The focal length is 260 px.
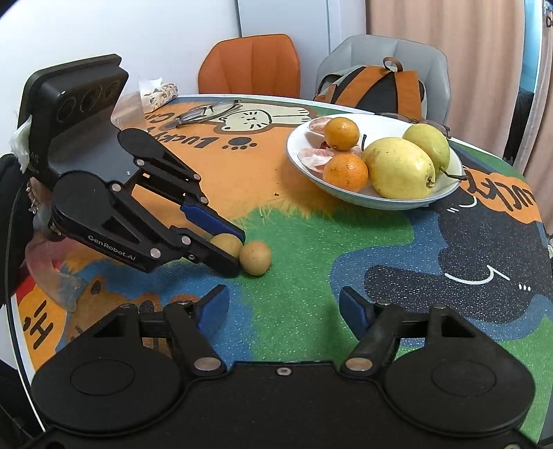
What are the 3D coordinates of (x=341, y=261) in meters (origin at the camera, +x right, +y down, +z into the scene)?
(0.047, 0.028, 0.206)

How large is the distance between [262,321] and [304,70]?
45.23 inches

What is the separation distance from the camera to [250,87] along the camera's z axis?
41.97 inches

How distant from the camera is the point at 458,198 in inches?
9.97

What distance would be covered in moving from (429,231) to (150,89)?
0.786 metres

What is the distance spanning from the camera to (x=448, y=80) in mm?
549

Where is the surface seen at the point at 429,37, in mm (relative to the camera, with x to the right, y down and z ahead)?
(771, -1011, 919)

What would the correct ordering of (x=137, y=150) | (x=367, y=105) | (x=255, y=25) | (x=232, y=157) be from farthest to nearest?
(x=255, y=25) → (x=367, y=105) → (x=232, y=157) → (x=137, y=150)

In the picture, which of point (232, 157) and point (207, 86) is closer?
point (232, 157)

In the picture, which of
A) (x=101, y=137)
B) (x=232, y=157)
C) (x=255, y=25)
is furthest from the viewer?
(x=255, y=25)

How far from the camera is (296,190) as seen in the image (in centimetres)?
27.9

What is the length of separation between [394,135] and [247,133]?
0.758ft

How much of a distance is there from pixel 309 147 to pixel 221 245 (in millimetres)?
181

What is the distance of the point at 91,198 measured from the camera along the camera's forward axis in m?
0.129

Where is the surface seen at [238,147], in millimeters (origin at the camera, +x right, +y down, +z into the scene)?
(-67, -120, 368)

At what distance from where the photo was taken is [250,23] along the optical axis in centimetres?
96.6

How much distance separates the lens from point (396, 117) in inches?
15.43

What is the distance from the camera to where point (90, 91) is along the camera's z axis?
0.115 metres

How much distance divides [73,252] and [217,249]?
0.699ft

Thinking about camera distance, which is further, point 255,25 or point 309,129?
point 255,25

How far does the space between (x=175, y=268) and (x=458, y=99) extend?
1528mm

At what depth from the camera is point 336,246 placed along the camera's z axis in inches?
8.58
